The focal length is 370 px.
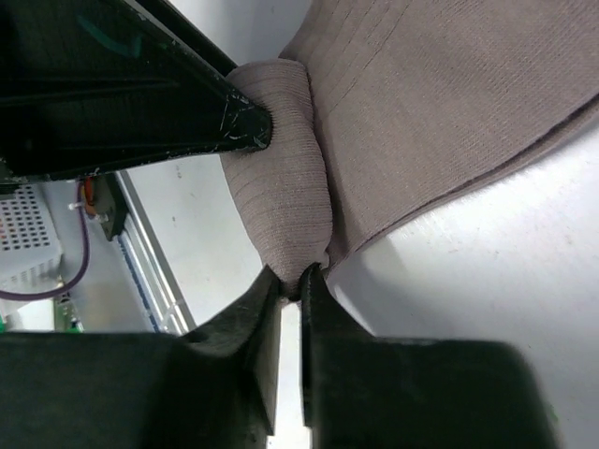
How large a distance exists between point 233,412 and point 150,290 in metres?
0.304

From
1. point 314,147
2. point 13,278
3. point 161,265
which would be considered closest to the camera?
point 314,147

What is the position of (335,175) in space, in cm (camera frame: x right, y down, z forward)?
(1.1, -1.8, 14.3)

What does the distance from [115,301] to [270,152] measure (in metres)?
0.413

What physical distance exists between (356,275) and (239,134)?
0.230 feet

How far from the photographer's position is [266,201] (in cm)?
13.3

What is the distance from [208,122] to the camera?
0.121m

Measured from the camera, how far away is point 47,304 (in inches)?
33.33

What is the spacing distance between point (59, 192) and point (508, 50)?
0.639m

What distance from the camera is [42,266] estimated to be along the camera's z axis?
2.032 ft

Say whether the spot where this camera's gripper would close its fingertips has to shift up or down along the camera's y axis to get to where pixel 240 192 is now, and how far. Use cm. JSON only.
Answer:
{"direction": "up", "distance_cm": 3.0}

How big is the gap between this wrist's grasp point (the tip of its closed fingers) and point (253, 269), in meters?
0.060

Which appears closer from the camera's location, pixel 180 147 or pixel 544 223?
pixel 544 223

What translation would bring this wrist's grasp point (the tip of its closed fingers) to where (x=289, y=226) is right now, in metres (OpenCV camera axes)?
(-0.001, -0.017, -0.018)

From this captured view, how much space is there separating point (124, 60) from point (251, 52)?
7.1 centimetres

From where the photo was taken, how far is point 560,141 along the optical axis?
8.7 centimetres

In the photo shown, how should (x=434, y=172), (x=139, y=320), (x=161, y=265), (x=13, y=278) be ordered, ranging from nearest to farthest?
(x=434, y=172) → (x=161, y=265) → (x=139, y=320) → (x=13, y=278)

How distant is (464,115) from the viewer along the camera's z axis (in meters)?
0.102

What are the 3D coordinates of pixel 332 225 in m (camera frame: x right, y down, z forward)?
(0.010, 0.001, 0.140)

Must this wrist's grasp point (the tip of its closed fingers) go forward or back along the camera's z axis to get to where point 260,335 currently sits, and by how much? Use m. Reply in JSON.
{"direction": "back", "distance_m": 0.056}

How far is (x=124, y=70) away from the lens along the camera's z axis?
0.350 ft

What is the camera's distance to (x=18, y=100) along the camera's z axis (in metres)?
0.099

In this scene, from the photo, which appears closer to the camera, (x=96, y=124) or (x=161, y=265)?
(x=96, y=124)

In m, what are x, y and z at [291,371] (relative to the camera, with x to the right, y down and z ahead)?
(-0.008, 0.081, 0.198)

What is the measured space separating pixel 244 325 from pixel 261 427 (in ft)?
0.138

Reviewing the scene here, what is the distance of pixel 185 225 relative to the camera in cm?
25.6
